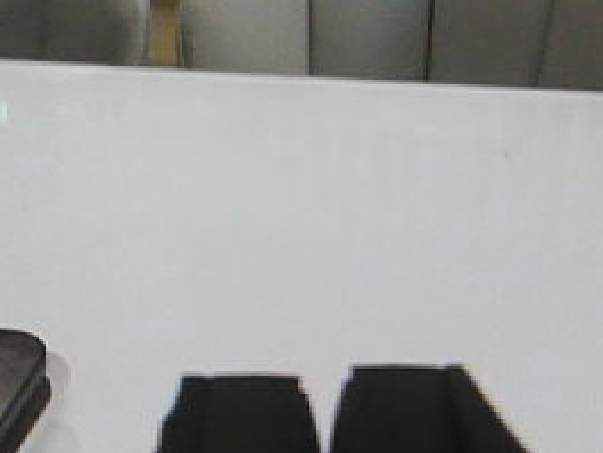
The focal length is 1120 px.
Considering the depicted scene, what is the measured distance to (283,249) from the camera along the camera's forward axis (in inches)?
24.82

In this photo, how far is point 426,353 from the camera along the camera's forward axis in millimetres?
540

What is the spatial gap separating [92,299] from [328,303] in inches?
4.81

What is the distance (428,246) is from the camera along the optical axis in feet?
2.077

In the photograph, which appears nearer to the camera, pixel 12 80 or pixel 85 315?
pixel 85 315

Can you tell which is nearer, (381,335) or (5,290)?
(381,335)

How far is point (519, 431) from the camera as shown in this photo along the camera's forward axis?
0.487 m

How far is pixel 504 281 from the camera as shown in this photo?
23.61 inches

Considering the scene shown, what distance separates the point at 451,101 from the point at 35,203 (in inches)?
12.76

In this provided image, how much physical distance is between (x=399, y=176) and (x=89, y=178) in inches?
7.79

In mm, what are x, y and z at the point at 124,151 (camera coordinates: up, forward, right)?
(51, 751, -119)

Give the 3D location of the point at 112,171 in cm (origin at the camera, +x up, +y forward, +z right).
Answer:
(3.5, 72.5, -12.2)

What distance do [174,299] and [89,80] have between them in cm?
34.8

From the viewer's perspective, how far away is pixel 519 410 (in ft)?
1.640

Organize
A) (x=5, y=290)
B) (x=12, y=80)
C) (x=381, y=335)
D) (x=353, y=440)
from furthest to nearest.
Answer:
(x=12, y=80), (x=5, y=290), (x=381, y=335), (x=353, y=440)

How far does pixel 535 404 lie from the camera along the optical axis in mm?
505

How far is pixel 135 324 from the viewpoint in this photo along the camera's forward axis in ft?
1.837

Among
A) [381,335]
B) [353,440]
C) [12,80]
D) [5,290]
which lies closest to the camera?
[353,440]

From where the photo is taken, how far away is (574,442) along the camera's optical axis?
18.93 inches

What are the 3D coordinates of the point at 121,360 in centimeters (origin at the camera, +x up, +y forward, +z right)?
(-6.3, 53.1, -8.4)

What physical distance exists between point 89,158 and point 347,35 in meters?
0.463

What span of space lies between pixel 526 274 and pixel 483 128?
204 millimetres
